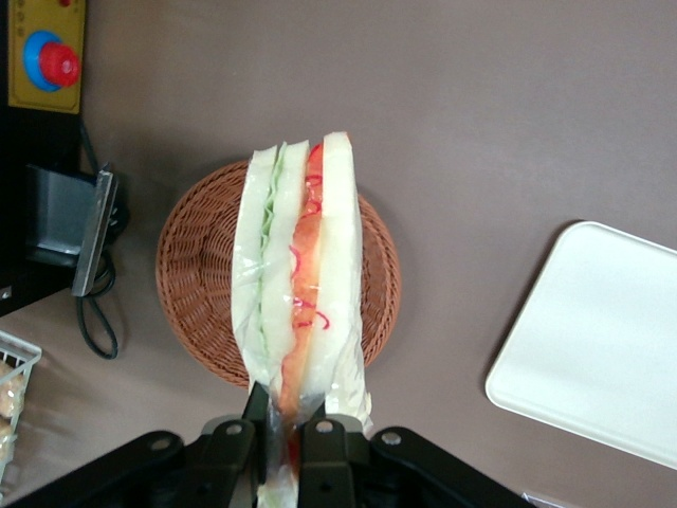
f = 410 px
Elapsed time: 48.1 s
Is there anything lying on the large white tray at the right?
No, it's empty.

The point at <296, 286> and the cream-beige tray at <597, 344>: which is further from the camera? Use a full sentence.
Of the point at <296, 286> and the cream-beige tray at <597, 344>, the more distant from the viewpoint is the cream-beige tray.

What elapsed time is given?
48.1 s

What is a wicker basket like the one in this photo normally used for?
It is normally used for holding or serving items such as bread or fruit.

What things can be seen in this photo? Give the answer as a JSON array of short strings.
["wrapped sandwich", "round wicker basket", "white tray", "black gripper", "red button on a yellow panel", "black cable", "white plastic basket"]

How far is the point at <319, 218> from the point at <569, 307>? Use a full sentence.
The estimated distance from the point at <569, 307> to the point at <319, 218> is 471 millimetres.

